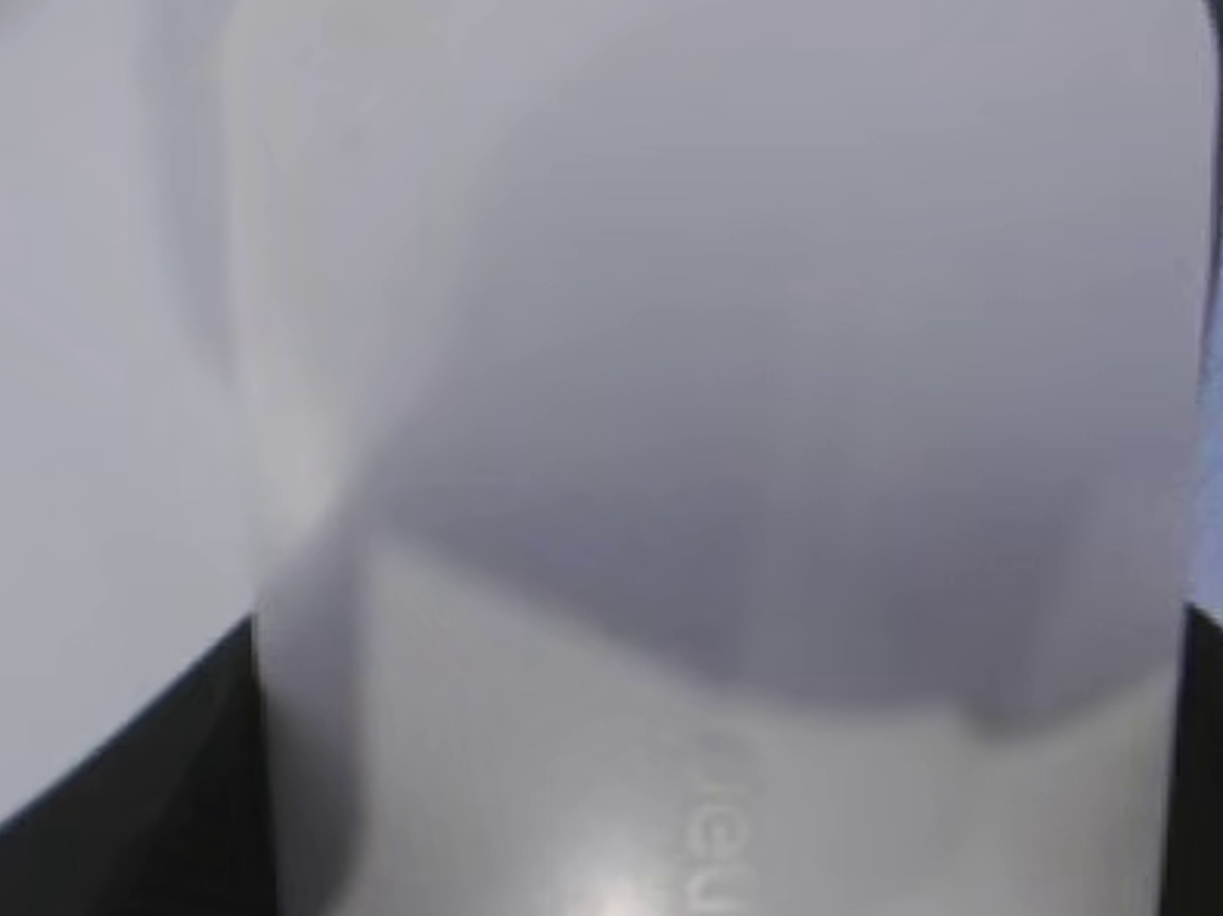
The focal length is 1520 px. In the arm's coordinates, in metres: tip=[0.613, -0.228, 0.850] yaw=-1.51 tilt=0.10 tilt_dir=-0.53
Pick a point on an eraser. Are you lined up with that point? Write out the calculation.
Eraser: pixel (724, 305)
Going straight down, the gripper lands at: (715, 690)
Error right in the image: about -0.001 m
Error up in the image: about 0.036 m
Image right, in the arm's axes = (cos(yaw), sin(yaw)) = (cos(-1.51), sin(-1.51)) = (0.061, -0.998)
Image up, in the arm's axes = (-sin(yaw), cos(yaw)) = (0.998, 0.061)
Move = error right * image right + error up * image up = -0.001 * (0.061, -0.998) + 0.036 * (0.998, 0.061) = (0.036, 0.003) m
New position = tip + move = (0.613, -0.228) + (0.036, 0.003) = (0.649, -0.225) m
Distance to move = sqrt(0.036^2 + 0.003^2) = 0.036 m
Lined up (within 0.02 m)? 0.036 >= 0.02, so no
